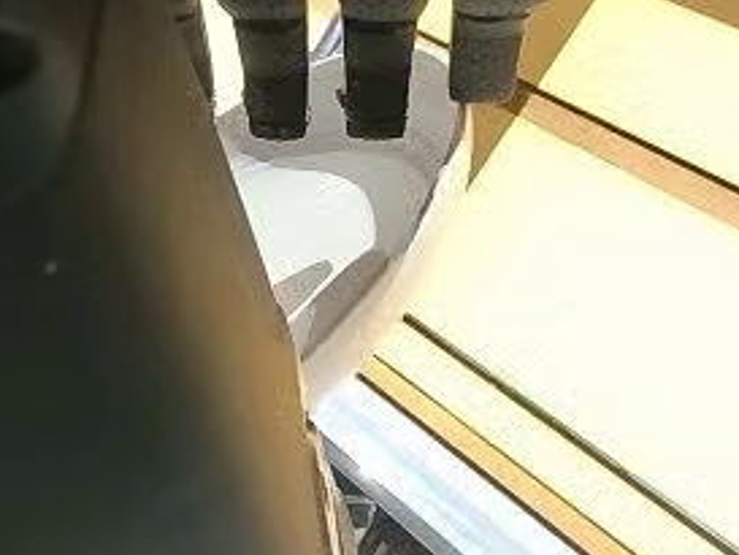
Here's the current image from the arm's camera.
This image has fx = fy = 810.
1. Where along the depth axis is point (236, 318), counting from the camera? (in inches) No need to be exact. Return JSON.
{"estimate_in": 3}
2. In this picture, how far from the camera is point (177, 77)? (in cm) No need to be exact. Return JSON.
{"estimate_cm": 6}
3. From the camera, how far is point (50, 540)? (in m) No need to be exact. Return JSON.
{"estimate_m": 0.06}
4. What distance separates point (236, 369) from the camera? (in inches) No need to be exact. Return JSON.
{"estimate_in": 3}
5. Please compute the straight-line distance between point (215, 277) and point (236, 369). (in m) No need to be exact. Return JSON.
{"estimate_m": 0.01}
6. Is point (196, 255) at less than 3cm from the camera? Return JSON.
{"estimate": false}
